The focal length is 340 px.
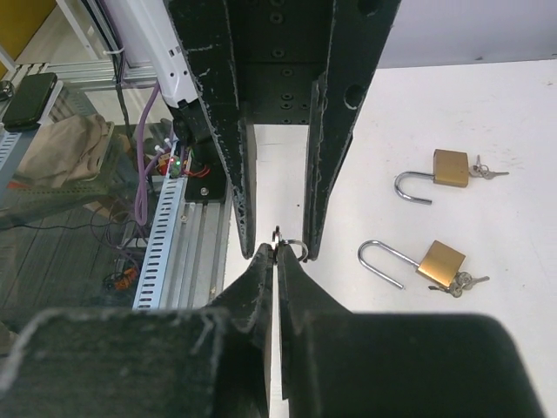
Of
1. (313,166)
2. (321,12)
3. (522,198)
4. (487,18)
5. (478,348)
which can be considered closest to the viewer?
(478,348)

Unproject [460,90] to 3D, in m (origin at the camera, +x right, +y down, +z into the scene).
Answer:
(0.359, -0.241, 0.666)

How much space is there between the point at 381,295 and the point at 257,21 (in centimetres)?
41.0

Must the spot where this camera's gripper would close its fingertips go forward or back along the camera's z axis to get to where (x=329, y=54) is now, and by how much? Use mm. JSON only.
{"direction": "back", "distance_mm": 31}

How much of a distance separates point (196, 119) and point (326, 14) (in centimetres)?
40.5

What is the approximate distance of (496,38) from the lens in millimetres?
745

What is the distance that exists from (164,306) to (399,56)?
73.5 centimetres

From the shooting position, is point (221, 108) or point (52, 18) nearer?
point (221, 108)

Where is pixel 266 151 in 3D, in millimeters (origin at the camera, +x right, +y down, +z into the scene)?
(-24, -110, 617)

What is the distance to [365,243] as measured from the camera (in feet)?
1.639

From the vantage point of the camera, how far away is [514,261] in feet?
1.545

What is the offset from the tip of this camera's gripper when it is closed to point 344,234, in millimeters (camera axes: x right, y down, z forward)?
(99, 18, 365)

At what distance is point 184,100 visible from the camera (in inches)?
18.81

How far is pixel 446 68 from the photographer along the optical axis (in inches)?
27.77

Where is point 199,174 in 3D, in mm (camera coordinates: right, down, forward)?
(-139, -64, 588)

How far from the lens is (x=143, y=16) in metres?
0.406

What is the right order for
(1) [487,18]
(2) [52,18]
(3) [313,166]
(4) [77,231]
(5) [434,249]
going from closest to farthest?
(3) [313,166], (5) [434,249], (1) [487,18], (4) [77,231], (2) [52,18]

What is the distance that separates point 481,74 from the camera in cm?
68.7

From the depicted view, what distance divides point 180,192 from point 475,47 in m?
0.726

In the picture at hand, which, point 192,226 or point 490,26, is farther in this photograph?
point 490,26

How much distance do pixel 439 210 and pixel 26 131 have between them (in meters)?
0.819

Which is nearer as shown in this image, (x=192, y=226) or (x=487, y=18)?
(x=192, y=226)

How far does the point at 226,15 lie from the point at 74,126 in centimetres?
101.0

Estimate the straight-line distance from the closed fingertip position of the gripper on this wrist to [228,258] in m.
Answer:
0.370

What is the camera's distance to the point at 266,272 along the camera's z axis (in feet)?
0.356

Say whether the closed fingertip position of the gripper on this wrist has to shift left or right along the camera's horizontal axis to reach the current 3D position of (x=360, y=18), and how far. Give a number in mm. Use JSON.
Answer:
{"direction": "right", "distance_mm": 28}

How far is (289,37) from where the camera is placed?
0.131 m
